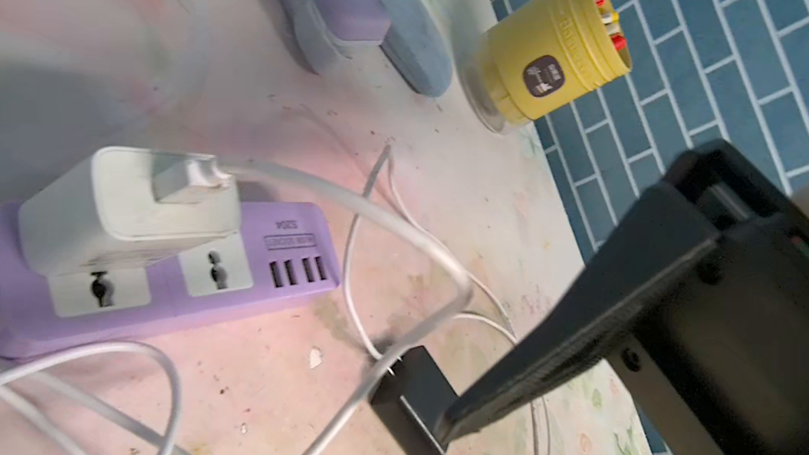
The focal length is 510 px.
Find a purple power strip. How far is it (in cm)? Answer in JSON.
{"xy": [287, 237], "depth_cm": 26.3}
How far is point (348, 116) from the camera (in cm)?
38.6
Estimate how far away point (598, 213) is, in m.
0.763
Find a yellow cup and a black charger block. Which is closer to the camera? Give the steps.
Yellow cup: pixel (548, 54), depth ≈ 51.6 cm
Black charger block: pixel (410, 400), depth ≈ 30.6 cm
Depths: 30.6 < 51.6
Closer: black charger block
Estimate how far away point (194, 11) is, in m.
0.299
